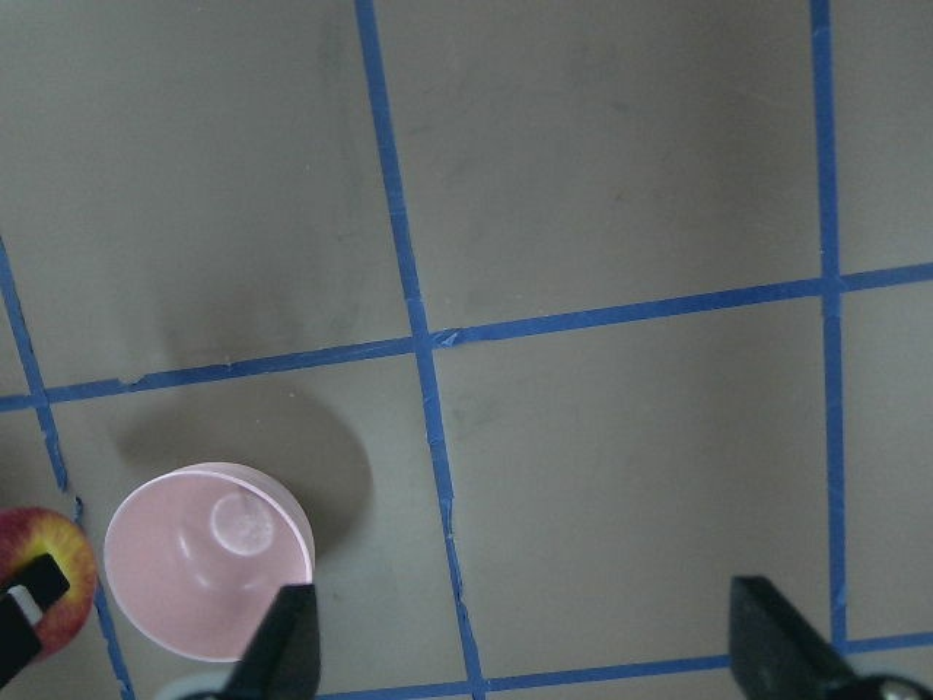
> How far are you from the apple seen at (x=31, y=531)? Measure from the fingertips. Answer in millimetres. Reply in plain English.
Close to 280mm.
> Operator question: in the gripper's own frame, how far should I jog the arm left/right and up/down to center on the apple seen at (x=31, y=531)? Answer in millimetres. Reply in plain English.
Move the gripper 225mm left and 46mm down.
